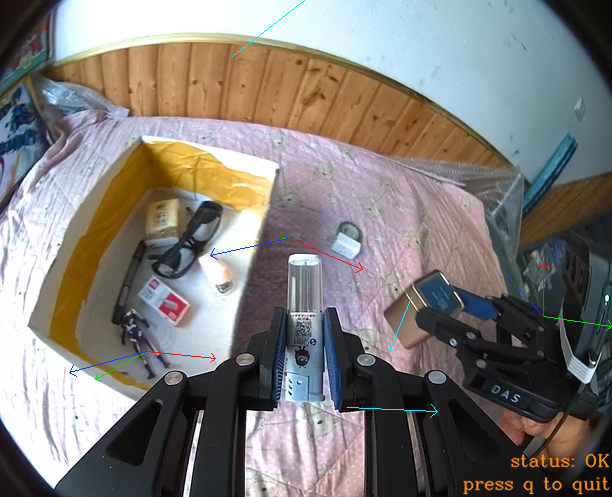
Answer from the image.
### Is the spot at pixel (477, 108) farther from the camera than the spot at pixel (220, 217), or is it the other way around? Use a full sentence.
Measured from the camera, the farther of the spot at pixel (477, 108) and the spot at pixel (220, 217) is the spot at pixel (477, 108).

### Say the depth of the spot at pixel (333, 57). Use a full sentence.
Measured from the camera, the spot at pixel (333, 57) is 15 inches away.

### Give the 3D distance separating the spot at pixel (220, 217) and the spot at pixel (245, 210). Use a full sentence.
In the real scene, the spot at pixel (220, 217) and the spot at pixel (245, 210) are separated by 2 inches, point to point.

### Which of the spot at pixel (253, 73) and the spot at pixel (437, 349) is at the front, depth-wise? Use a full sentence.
Of the spot at pixel (253, 73) and the spot at pixel (437, 349), the camera is closer to the spot at pixel (437, 349).

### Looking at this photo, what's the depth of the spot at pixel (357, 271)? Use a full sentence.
The spot at pixel (357, 271) lies at roughly 16 inches from the camera.

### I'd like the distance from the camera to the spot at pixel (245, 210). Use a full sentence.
The spot at pixel (245, 210) is at a depth of 15 inches.

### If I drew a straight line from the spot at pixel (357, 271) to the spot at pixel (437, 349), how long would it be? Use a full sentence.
The actual distance between the spot at pixel (357, 271) and the spot at pixel (437, 349) is close to 9 inches.

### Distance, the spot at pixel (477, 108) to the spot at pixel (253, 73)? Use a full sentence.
The actual distance between the spot at pixel (477, 108) and the spot at pixel (253, 73) is close to 25 inches.

